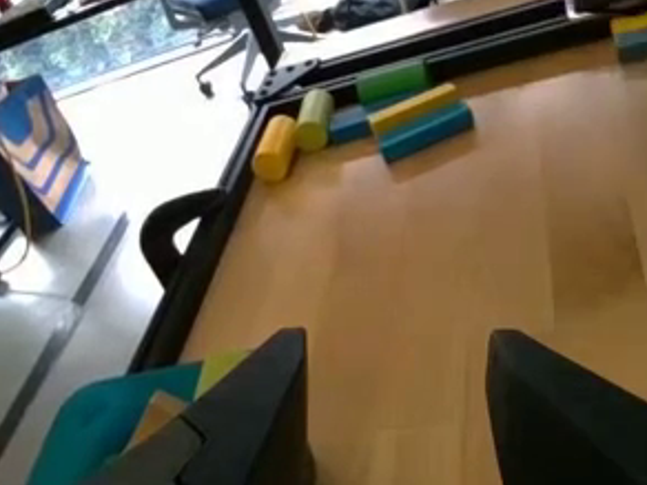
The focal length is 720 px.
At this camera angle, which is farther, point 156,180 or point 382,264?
point 156,180

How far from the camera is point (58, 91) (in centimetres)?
367.4

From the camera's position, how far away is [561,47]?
59.8 centimetres

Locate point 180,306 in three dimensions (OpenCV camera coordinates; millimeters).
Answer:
(-100, 45, 499)

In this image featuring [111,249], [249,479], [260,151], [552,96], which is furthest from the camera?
[111,249]

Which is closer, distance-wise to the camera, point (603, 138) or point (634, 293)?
point (634, 293)

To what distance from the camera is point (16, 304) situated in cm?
249.1

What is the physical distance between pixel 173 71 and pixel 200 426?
3648 mm

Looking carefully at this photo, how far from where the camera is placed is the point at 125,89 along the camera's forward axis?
11.649ft

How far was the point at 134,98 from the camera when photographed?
11.605 ft

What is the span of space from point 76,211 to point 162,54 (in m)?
1.077

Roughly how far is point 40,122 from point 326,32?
124.4 cm

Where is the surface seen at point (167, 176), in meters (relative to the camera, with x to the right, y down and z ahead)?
(-0.624, -0.265, 2.855)

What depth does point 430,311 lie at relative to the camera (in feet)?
1.386

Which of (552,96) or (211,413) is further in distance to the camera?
(552,96)

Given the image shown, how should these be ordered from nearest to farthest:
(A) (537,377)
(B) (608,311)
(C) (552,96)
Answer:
1. (A) (537,377)
2. (B) (608,311)
3. (C) (552,96)

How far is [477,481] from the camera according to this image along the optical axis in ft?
1.071

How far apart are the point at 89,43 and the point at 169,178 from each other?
114.2 centimetres

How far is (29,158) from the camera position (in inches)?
111.30

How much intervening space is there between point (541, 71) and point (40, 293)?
2.248 metres

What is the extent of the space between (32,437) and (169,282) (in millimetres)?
1557

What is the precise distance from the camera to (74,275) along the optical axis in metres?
2.494

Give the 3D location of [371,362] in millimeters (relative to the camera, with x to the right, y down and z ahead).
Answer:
(27, 68, 409)
